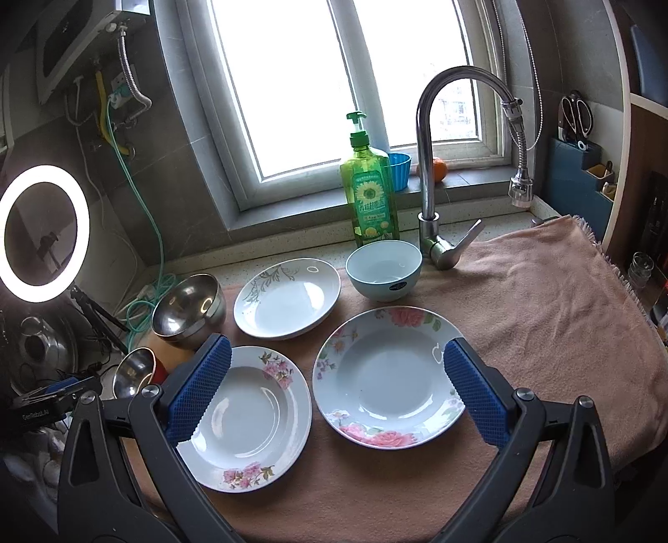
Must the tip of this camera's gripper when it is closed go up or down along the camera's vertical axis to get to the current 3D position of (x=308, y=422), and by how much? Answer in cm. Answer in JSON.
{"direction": "down", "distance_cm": 13.0}

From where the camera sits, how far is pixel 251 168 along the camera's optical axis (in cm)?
63.0

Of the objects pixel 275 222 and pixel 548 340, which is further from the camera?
pixel 275 222

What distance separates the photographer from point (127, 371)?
0.990 feet

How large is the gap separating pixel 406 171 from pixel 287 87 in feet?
1.204

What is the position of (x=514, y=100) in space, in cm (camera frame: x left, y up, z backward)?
(-27.4, 25.2, -26.2)

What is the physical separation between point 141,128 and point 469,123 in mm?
883

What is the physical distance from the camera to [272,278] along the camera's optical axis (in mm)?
472

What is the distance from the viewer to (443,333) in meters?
0.285

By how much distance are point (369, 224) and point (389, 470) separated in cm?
40.9

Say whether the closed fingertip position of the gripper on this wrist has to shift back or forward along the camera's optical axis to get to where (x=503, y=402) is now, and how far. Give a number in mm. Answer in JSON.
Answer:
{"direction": "back", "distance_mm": 67}

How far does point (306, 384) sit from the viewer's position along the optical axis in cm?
27.2

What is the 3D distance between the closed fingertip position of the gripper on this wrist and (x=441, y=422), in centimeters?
17.4

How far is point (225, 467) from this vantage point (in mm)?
206

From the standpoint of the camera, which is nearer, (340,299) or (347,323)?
(347,323)

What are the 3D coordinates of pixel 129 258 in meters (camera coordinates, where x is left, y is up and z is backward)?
(0.632, 0.018, -0.603)

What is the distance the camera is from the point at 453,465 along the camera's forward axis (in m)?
0.181

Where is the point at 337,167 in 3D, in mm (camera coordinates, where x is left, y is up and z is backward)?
(-5, 249, -631)

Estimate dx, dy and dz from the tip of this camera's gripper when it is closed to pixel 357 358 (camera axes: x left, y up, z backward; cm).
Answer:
(-2.6, -8.0, -17.5)

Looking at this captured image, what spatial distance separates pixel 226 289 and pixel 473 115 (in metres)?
0.801

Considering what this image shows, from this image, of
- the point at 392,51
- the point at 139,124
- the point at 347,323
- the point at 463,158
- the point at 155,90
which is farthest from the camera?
the point at 463,158

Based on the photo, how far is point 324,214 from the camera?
58.0 cm

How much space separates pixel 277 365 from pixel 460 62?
2.700 ft

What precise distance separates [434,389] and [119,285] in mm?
798

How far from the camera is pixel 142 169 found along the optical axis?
0.483 m

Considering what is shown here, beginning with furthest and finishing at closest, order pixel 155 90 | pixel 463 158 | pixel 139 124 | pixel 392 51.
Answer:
pixel 463 158
pixel 392 51
pixel 139 124
pixel 155 90
